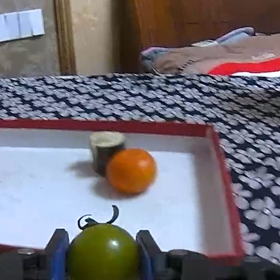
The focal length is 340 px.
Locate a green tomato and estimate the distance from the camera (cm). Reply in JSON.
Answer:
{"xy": [103, 261], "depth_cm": 11.8}

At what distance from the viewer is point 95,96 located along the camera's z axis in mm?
562

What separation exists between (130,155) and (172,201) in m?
0.055

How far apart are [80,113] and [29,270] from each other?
1.382 feet

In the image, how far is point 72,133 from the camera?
1.225 ft

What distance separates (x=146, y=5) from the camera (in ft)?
4.067

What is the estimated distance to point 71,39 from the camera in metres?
1.159

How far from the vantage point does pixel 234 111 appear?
0.499 meters

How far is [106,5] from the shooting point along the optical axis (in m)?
1.254

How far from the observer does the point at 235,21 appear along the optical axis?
1.578m

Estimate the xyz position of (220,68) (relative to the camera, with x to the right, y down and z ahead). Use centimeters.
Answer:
(26.8, -23.5, 107.7)

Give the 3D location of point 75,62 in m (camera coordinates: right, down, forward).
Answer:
(-0.233, -0.286, 1.202)

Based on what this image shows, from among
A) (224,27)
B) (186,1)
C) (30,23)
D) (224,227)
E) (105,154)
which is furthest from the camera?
(224,27)

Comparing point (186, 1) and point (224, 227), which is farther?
point (186, 1)

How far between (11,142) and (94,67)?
962 millimetres

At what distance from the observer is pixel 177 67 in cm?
111.5

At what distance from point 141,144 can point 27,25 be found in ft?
2.836

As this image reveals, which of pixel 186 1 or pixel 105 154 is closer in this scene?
pixel 105 154
